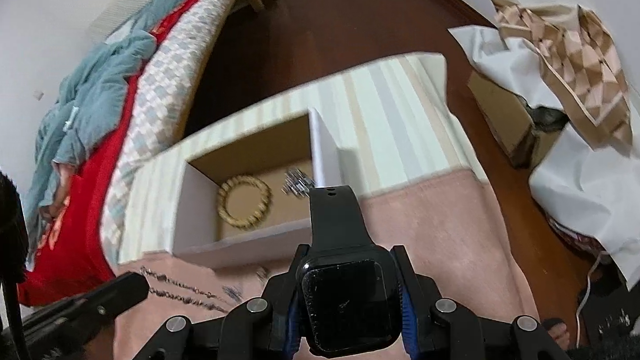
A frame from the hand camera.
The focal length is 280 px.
A grasp on the black smartwatch @ [348, 287] requires a jaw opening of about 3.3 cm.
The z-distance from the camera to the patterned cloth @ [168, 79] is 59.9 cm.
The distance separating the box @ [525, 144] and the black smartwatch @ [348, 287] is roughly 64.4 cm.
Along the camera's viewing axis, the black smartwatch @ [348, 287] is 8.4 cm out.
